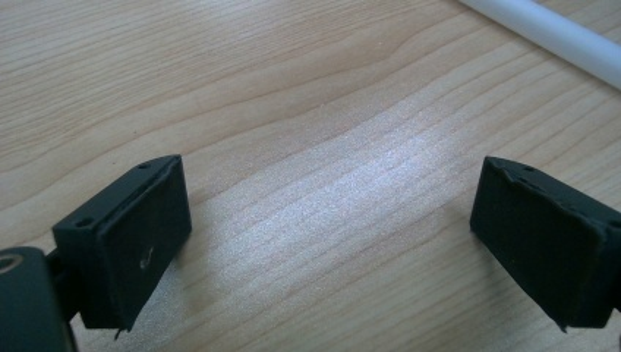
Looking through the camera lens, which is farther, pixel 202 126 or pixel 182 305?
pixel 202 126

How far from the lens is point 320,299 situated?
0.299ft

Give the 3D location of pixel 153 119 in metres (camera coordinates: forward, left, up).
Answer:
(0.115, 0.057, 0.021)

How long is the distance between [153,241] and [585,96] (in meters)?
0.156

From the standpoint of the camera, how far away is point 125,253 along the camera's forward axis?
63 millimetres

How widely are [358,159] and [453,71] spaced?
5.6cm

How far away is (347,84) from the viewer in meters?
0.122

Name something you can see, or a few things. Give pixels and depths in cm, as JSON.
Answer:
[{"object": "rod", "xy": [545, 37], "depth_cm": 12.8}]

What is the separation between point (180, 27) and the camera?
133 millimetres

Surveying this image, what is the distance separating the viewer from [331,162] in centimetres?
10.8

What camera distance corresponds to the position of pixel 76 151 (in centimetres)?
11.0

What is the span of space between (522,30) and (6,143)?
202mm

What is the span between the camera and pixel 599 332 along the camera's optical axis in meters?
0.089

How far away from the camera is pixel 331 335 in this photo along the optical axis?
0.088 metres

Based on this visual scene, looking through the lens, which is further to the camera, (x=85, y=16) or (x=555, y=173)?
(x=85, y=16)

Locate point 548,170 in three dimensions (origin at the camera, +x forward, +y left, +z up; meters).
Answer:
(0.108, -0.081, 0.002)

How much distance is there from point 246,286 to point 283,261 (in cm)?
1.3

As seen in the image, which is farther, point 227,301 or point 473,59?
point 473,59
